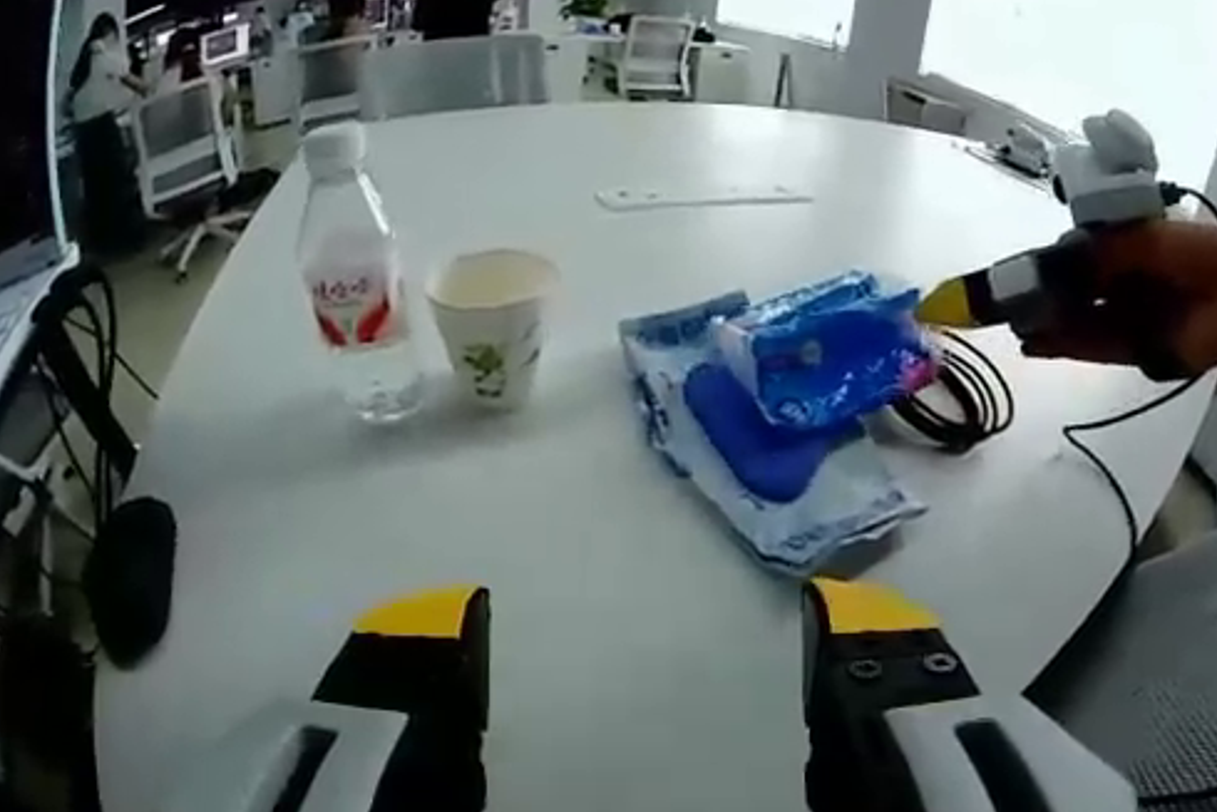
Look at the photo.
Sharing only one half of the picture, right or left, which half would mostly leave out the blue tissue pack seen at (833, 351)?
Left.
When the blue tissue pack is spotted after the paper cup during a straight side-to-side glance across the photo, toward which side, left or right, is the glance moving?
Right.
